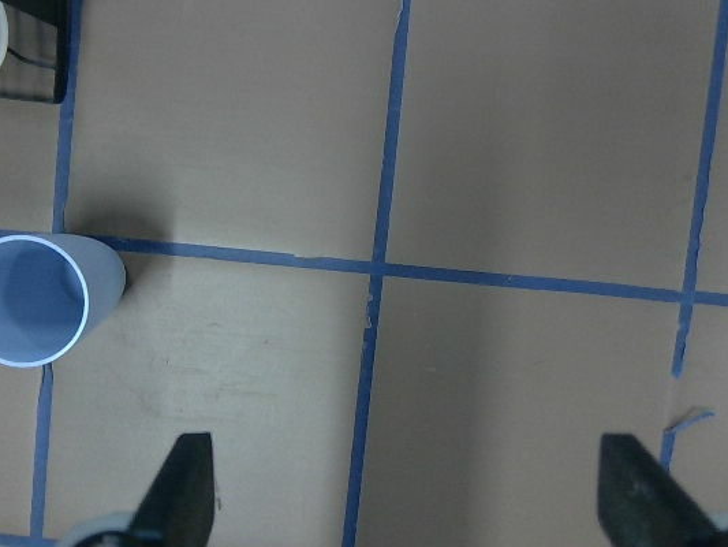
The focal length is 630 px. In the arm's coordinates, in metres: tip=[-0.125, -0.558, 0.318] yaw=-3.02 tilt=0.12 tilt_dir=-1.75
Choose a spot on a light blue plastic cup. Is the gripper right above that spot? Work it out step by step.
Light blue plastic cup: at (34, 293)
Spot straight below the gripper: (357, 296)
Error right in the image ≈ -0.229 m
Error up in the image ≈ 0.011 m
Image right, in the arm's axes = (cos(yaw), sin(yaw)) = (cos(-3.02), sin(-3.02)) = (-0.993, -0.121)
Image up, in the arm's axes = (-sin(yaw), cos(yaw)) = (0.121, -0.993)
Move = error right · image right + error up · image up = -0.229 · (-0.993, -0.121) + 0.011 · (0.121, -0.993) = (0.229, 0.017) m
New position = tip + move = (-0.125, -0.558) + (0.229, 0.017) = (0.104, -0.541) m
Length of the move = √(0.229² + 0.017²) = 0.230 m
Lined up (within 0.02 m)? 0.230 ≥ 0.02, so no
